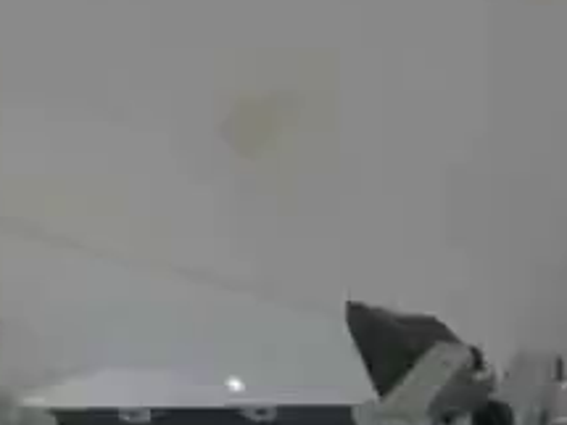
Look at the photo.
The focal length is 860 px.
Pick the nearer of the spot at (46,339) and the spot at (312,40). the spot at (46,339)
Please tell me the depth of the spot at (523,246) as seen from the camera. Use inches. 29.5 inches
Note to self: check how much farther the spot at (415,98) is from the camera than the spot at (167,392). Use inches. 6.8 inches
Is the separation between the spot at (185,77) and the camera under 14 inches? no
